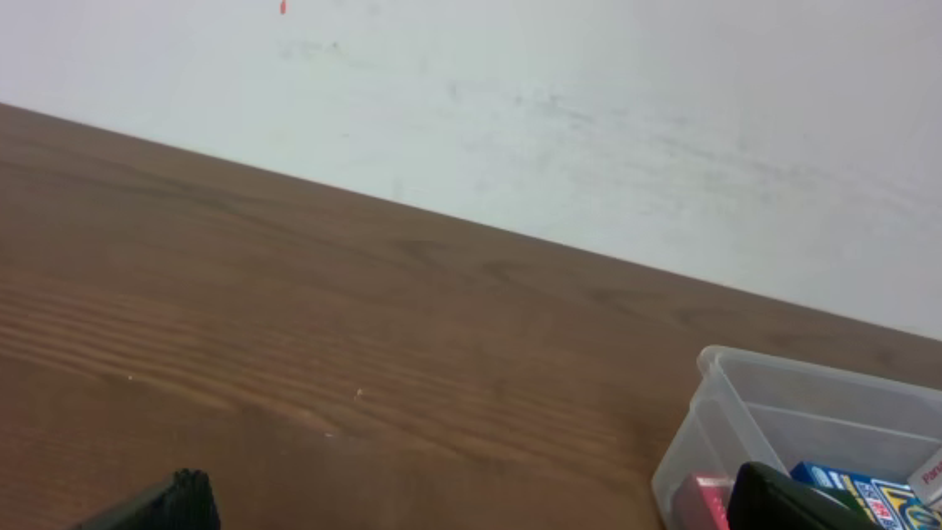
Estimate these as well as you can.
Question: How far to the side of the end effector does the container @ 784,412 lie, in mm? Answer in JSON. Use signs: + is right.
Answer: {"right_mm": 196}

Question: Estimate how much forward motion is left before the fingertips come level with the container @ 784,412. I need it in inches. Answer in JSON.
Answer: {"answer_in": 7.6}

